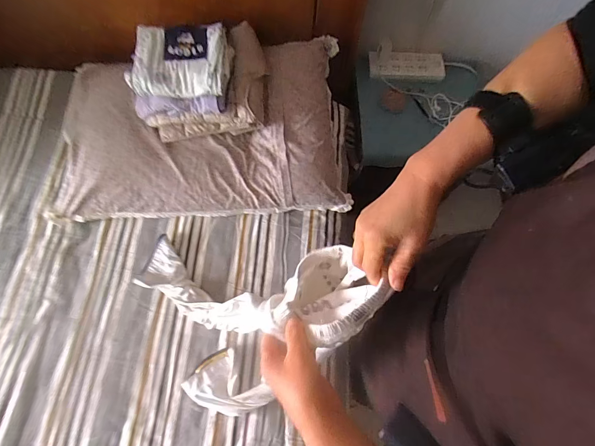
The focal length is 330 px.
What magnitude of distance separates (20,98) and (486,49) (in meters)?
1.435

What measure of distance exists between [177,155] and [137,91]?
0.527ft

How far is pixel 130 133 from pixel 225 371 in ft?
1.969

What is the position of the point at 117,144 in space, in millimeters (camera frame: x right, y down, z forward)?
(-432, -188, 788)

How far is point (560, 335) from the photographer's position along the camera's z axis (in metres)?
0.167

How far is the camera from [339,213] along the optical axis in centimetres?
84.6

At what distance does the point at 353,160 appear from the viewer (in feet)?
3.439

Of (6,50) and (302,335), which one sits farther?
(6,50)

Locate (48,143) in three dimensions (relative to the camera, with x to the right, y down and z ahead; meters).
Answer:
(-0.667, -0.213, 0.875)

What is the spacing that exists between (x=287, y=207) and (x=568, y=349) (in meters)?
0.686

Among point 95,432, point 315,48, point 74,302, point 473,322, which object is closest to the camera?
point 473,322

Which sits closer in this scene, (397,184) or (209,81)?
(397,184)

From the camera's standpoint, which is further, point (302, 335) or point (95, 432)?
point (95, 432)

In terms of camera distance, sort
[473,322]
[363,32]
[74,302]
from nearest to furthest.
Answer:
[473,322], [74,302], [363,32]

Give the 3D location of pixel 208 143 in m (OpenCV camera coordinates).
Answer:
(-0.220, -0.196, 0.809)

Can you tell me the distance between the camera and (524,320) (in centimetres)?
18.8

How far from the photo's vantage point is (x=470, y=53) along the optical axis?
3.632ft

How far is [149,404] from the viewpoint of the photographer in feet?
2.284

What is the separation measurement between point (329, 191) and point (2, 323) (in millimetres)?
797

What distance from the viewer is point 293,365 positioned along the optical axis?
13.22 inches

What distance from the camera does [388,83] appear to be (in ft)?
3.262

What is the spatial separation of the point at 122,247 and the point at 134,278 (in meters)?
0.100

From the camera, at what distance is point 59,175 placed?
83.8 cm
